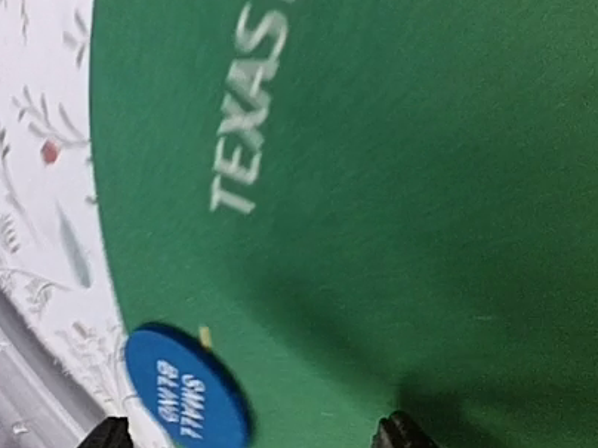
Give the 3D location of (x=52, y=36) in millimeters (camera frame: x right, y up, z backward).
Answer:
(-67, 51, -119)

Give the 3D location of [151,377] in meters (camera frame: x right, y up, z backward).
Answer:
(-0.044, -0.047, -0.144)

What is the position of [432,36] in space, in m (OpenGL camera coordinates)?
(0.020, 0.027, -0.069)

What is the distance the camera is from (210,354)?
0.128 metres

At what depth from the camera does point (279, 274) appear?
0.342 feet

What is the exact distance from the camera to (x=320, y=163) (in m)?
0.089

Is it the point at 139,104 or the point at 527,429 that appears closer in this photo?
the point at 527,429

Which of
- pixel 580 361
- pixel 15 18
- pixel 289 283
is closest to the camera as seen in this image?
pixel 580 361

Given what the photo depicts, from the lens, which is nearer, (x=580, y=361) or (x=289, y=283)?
(x=580, y=361)

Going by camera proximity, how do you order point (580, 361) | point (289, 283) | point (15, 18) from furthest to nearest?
1. point (15, 18)
2. point (289, 283)
3. point (580, 361)

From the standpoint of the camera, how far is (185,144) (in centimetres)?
10.4

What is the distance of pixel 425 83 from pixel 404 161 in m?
0.013

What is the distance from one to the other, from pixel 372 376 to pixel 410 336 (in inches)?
0.59

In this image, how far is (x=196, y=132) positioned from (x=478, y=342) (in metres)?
0.069

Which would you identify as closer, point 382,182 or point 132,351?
point 382,182

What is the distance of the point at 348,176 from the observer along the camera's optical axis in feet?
0.285

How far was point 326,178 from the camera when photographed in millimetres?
89

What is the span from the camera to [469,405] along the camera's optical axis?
9.1cm

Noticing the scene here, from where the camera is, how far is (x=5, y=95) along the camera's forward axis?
0.473 ft

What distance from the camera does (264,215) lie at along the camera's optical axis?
0.100m

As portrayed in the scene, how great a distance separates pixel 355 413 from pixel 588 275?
60mm
